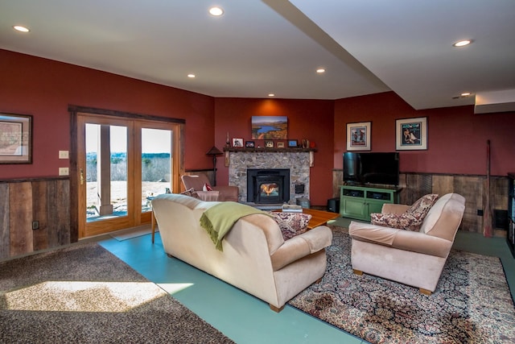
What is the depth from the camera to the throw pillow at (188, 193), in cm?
414.8
